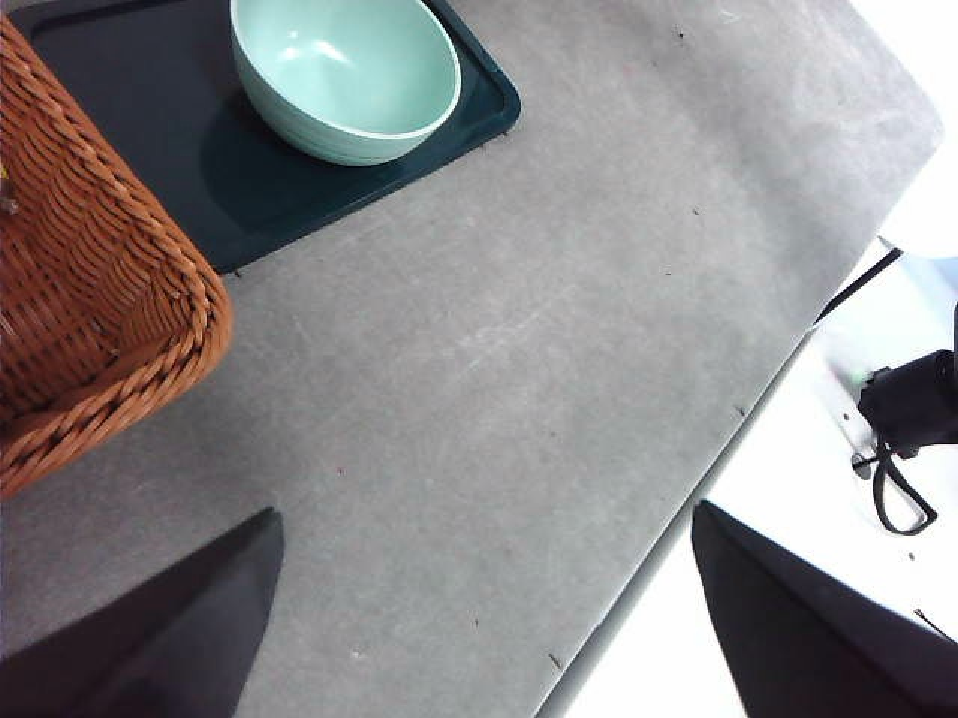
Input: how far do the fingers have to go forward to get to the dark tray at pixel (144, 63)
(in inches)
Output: Around 11.1 inches forward.
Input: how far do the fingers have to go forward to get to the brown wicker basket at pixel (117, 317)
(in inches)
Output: Around 6.7 inches forward.
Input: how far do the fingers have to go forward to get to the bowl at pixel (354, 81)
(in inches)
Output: Around 13.4 inches forward.
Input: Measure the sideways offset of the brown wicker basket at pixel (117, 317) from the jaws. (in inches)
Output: Best guess: 6.2 inches left.
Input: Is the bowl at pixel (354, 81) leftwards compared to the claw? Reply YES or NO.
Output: YES.
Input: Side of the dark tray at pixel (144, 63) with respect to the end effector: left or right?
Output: That's left.
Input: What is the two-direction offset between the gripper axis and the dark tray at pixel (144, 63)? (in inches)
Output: The gripper should go 7.1 inches left and 3.6 inches up.
